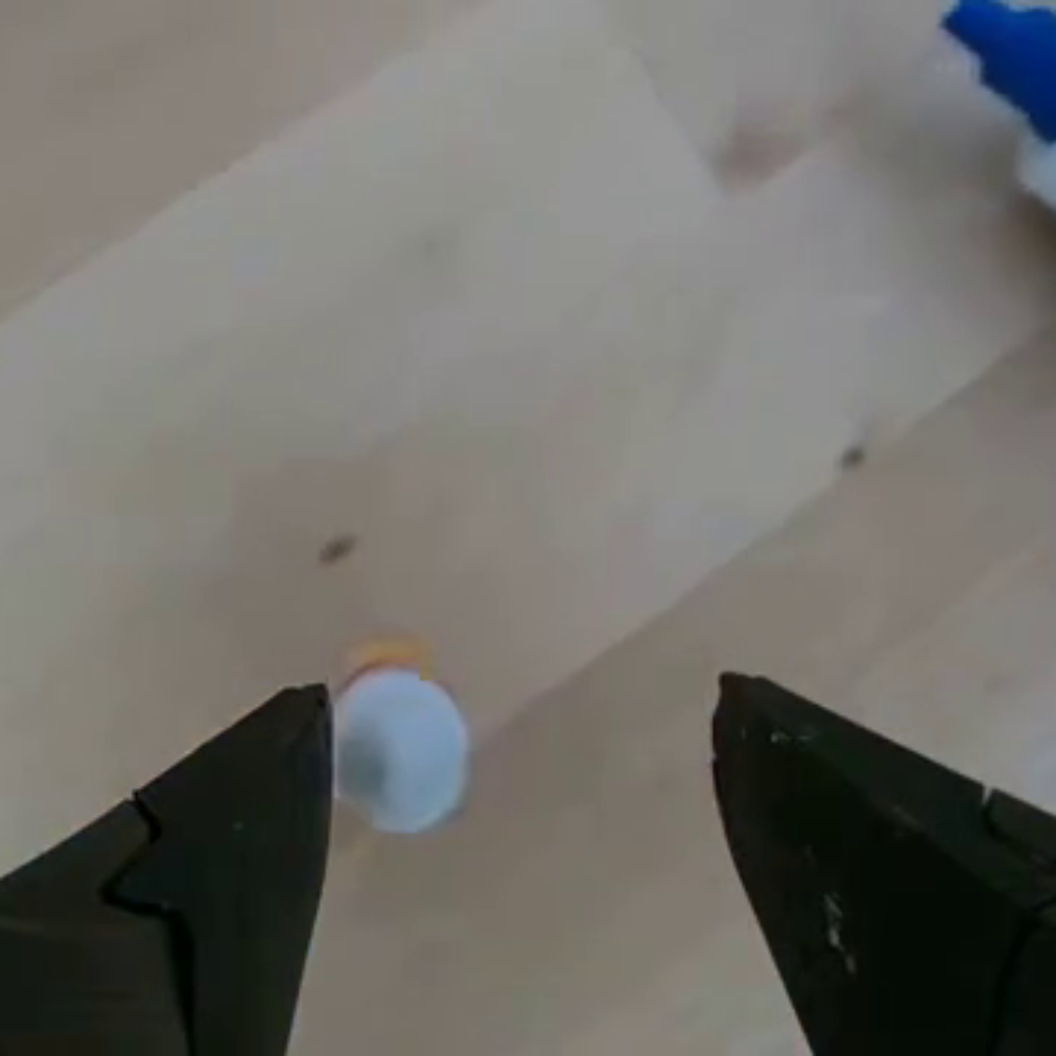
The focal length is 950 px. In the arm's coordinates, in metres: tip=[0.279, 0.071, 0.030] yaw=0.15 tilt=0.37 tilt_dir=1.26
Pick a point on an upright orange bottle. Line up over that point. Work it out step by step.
Upright orange bottle: pixel (397, 746)
Going straight down, the gripper lands at: (454, 659)
Gap right in the image ≈ -0.013 m
Gap up in the image ≈ -0.006 m
Image right, in the arm's axes = (cos(yaw), sin(yaw)) = (cos(0.15), sin(0.15)) = (0.989, 0.149)
Image up, in the arm's axes = (-sin(yaw), cos(yaw)) = (-0.149, 0.989)
Move = gap right × image right + gap up × image up = -0.013 × (0.989, 0.149) + (-0.006) × (-0.149, 0.989) = (-0.012, -0.008) m
Goal = tip + move = (0.279, 0.071) + (-0.012, -0.008) = (0.267, 0.063) m
Length of the move = √((-0.012)² + (-0.008)²) = 0.014 m
Lined up before the move (within 0.02 m)? 0.014 < 0.02, so yes
